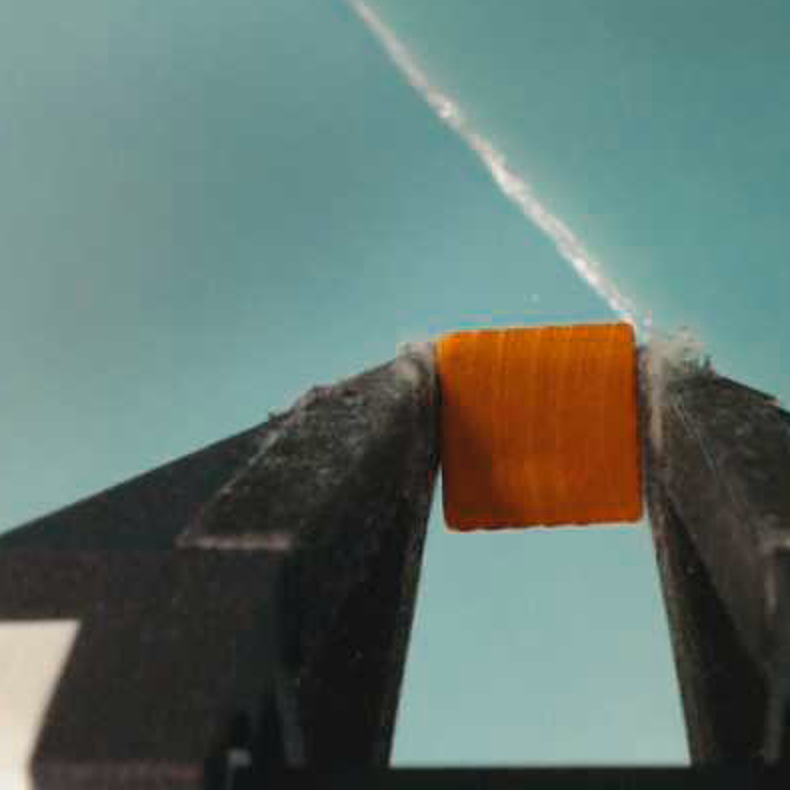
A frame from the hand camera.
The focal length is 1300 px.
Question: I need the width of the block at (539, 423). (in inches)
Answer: 0.8 inches

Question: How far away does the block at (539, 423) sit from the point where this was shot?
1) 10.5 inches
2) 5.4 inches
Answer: 2

